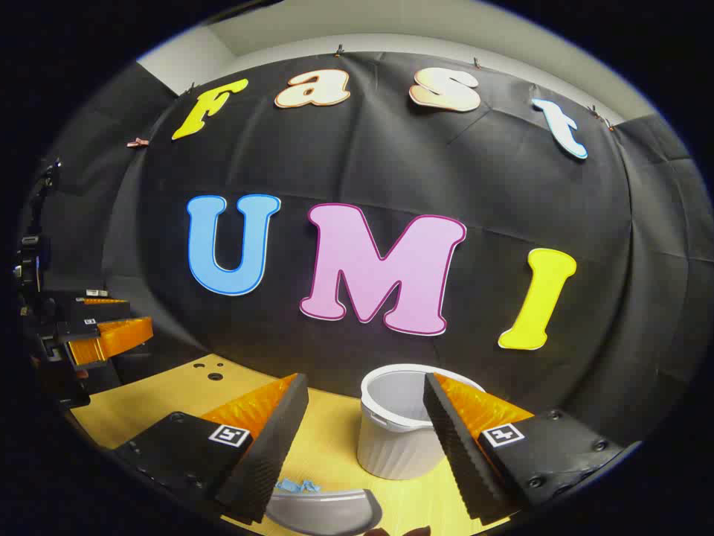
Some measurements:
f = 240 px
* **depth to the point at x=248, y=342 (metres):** 0.597
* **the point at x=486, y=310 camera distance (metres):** 0.463
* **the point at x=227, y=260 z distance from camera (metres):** 0.563
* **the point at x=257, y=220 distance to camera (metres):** 0.518
